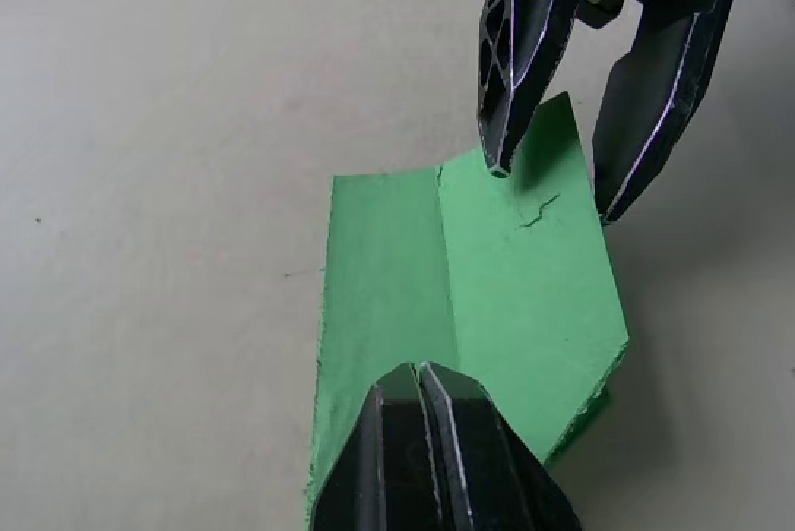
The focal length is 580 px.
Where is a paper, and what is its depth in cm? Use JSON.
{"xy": [463, 268], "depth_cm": 14.7}
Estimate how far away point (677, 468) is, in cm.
12.7
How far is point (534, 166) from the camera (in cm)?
13.6
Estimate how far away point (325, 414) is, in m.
0.129
